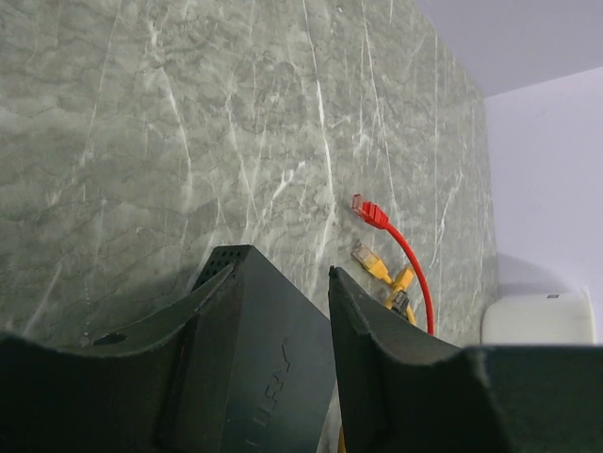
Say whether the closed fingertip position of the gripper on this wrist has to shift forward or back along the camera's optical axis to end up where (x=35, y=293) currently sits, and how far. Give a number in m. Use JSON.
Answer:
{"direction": "back", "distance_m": 0.029}

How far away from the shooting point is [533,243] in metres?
0.753

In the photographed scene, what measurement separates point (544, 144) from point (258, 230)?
0.764 meters

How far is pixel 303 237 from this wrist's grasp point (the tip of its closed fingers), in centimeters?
9.1

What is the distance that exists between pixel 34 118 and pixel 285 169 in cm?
13.2

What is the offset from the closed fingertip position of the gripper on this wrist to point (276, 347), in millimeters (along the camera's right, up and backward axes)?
(-5, -37, -21)

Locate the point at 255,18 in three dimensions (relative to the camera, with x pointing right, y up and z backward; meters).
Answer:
(-0.026, 0.124, -0.216)

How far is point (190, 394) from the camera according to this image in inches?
3.16

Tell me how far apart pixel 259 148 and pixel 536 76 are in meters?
0.741

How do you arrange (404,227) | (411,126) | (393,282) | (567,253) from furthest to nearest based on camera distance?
(567,253)
(411,126)
(404,227)
(393,282)

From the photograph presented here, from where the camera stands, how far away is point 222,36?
0.194 metres

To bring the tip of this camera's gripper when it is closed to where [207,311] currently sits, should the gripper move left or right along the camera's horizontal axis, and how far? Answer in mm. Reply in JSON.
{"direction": "left", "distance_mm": 18}

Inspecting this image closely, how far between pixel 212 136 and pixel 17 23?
0.083 m

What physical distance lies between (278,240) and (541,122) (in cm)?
76.0

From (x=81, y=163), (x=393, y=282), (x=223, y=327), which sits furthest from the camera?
(x=393, y=282)

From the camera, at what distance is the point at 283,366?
0.172 m

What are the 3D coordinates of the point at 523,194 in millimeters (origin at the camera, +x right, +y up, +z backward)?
(466, 71, -764)

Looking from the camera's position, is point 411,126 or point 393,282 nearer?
point 393,282

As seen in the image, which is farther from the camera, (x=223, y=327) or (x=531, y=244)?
(x=531, y=244)

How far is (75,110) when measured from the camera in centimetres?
13.4

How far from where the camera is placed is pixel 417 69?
1.451 feet

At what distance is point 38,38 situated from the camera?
0.126m

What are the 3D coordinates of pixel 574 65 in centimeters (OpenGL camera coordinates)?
(50.8, 30.2, -67.6)

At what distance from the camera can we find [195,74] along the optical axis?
0.585 feet

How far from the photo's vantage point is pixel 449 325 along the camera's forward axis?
1.551 ft

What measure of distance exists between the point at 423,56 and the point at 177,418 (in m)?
0.500
